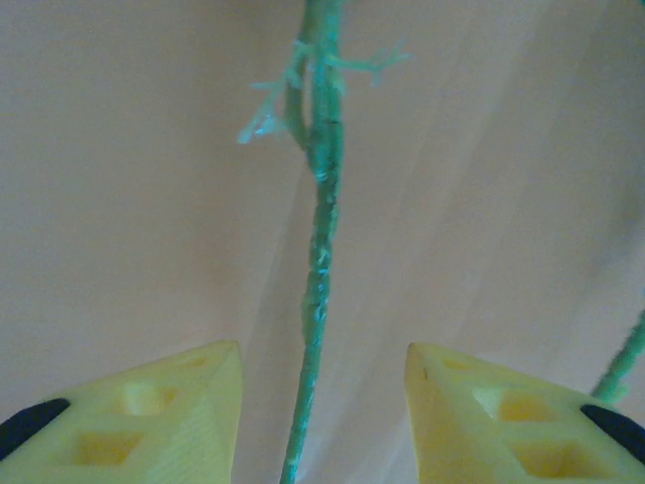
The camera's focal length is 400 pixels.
Q: Compared with pixel 179,349, is pixel 138,370 farther from the camera?
A: no
Q: Along the viewing direction, how far away is pixel 46,169? Reply in plain English.
A: The camera is 89 mm from pixel 46,169.
Q: Distance from pixel 415,68 to pixel 518,153? Reply in plain English.
A: The distance is about 49 mm.
Q: In terms of distance to the camera, which is greater: pixel 415,68 or pixel 518,153? Reply in plain English.
A: Pixel 518,153 lies farther out.
